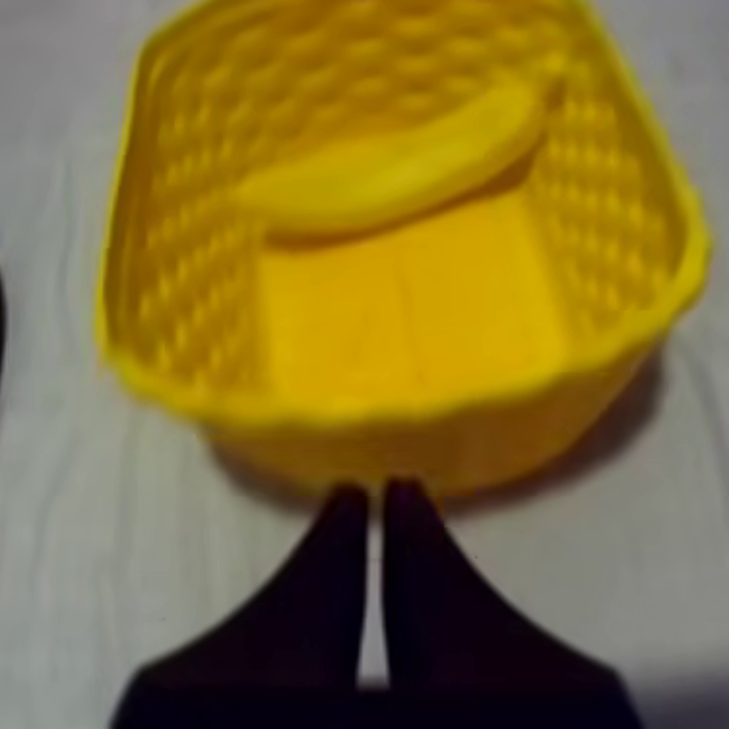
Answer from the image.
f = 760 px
Please, the length of the banana, in centimeters? Roughly is fine.
14 centimeters
Need depth of the basket from the camera. Answer in centimeters. Roughly is fine.
31 centimeters
How far back from the lens is the banana, in centimeters? Roughly is fine.
34 centimeters
